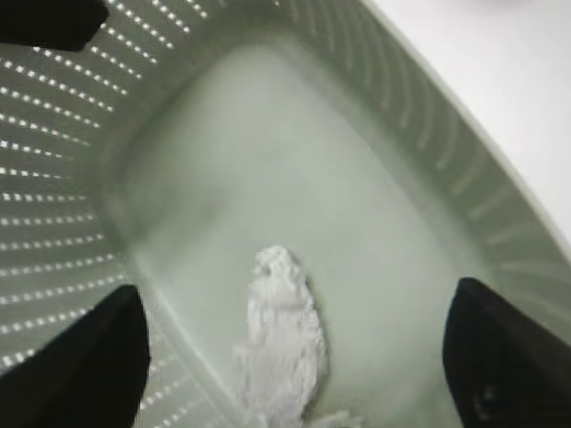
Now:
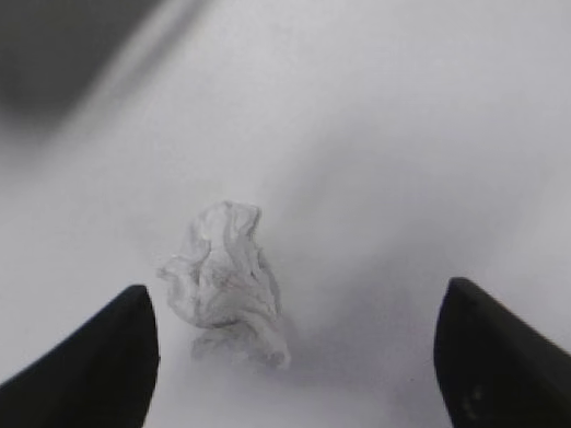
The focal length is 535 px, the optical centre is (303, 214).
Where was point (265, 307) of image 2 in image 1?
out of view
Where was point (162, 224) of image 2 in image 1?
out of view
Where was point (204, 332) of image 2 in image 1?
out of view
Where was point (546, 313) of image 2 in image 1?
out of view
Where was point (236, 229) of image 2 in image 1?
out of view
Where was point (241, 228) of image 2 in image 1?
out of view
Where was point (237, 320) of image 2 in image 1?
out of view
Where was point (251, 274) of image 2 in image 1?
out of view
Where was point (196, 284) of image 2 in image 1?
out of view
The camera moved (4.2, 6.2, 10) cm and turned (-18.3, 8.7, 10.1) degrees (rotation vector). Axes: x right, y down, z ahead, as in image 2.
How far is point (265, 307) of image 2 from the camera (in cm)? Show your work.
Match in image 1: out of view, so can't triangulate
Estimated depth ≈ 17.8 cm
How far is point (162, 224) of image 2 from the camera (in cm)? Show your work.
Match in image 1: out of view, so can't triangulate
Estimated depth ≈ 17.5 cm
